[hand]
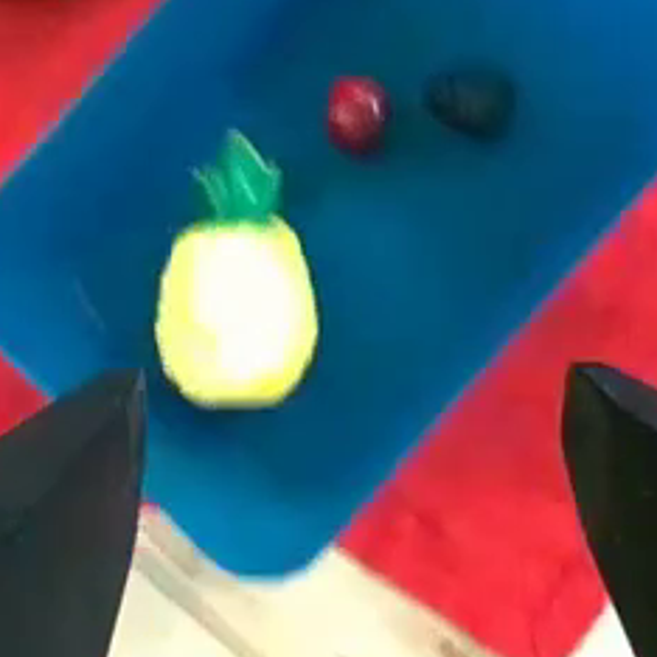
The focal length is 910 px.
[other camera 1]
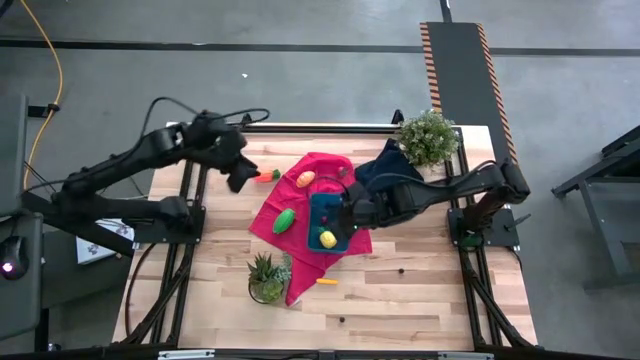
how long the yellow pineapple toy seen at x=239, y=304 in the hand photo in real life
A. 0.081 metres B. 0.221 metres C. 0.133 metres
A

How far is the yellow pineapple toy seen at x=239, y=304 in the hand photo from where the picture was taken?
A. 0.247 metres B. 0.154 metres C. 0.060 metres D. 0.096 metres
A

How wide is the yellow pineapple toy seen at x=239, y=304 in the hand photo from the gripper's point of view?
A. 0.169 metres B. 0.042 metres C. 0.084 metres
B

